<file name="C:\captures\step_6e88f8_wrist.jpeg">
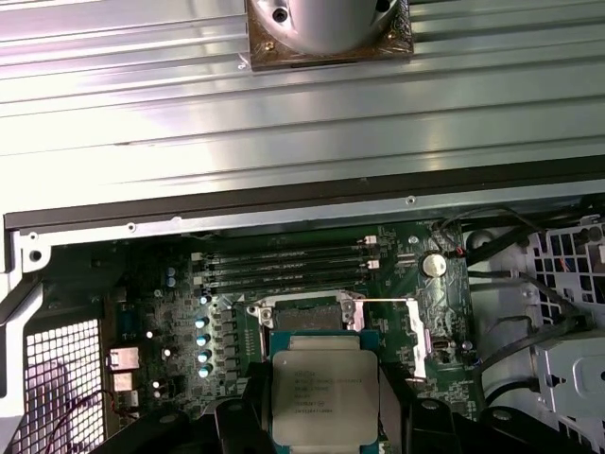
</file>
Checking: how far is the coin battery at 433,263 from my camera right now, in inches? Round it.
approx. 13 in
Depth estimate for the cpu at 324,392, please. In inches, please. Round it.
approx. 6 in
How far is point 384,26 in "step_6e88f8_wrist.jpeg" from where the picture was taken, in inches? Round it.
approx. 14 in
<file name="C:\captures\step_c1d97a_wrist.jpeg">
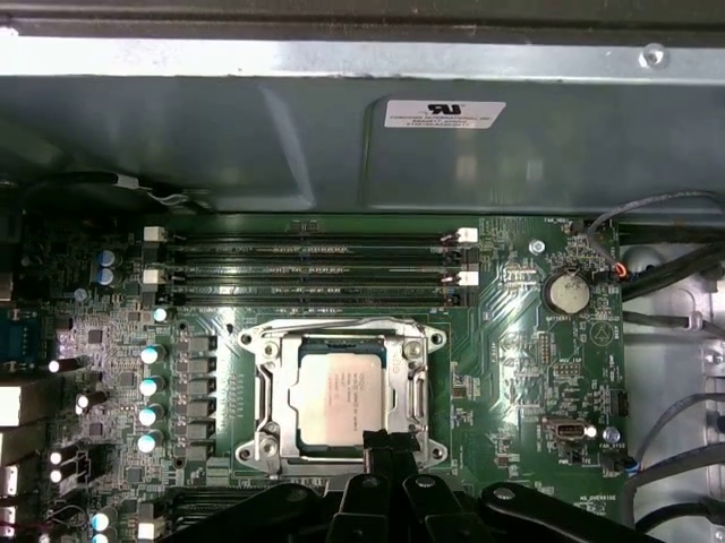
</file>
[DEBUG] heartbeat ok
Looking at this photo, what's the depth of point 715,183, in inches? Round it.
approx. 7 in
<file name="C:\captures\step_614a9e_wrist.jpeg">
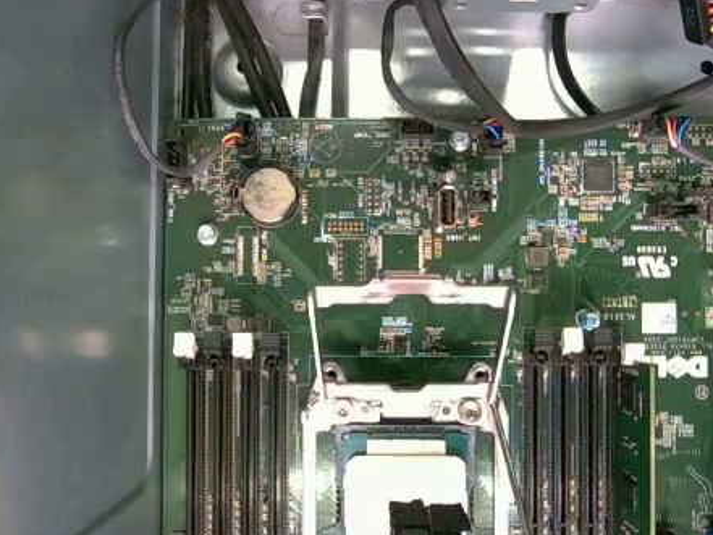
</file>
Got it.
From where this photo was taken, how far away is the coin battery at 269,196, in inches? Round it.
approx. 9 in
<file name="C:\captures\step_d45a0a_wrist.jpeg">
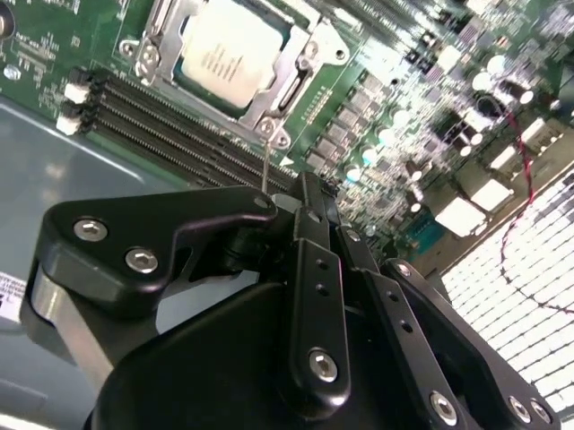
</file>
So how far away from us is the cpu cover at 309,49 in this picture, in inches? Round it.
approx. 7 in
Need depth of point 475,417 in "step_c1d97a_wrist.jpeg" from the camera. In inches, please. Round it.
approx. 9 in
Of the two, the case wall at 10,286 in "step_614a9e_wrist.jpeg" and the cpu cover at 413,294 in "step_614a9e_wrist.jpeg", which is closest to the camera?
the case wall
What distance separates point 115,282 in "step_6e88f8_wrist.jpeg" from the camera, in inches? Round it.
approx. 11 in
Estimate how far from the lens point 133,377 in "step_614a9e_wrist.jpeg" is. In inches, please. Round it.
approx. 9 in
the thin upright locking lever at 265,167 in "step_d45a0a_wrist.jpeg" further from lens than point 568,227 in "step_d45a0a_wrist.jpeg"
yes
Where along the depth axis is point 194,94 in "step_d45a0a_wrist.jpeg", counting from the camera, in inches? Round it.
approx. 8 in
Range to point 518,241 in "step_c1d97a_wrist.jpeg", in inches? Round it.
approx. 9 in
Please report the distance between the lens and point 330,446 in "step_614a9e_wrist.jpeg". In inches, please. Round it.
approx. 9 in
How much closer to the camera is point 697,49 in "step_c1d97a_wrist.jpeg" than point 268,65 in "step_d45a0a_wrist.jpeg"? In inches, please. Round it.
4 in
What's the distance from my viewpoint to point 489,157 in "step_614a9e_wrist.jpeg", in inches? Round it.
approx. 9 in
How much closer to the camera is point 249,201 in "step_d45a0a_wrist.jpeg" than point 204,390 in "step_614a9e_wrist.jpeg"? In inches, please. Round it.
5 in
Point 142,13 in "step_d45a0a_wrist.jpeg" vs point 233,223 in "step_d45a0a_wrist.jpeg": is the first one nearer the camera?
no
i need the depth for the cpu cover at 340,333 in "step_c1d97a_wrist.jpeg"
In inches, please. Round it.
approx. 9 in
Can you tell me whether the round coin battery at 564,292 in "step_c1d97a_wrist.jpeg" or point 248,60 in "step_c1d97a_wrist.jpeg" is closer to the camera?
point 248,60 in "step_c1d97a_wrist.jpeg"
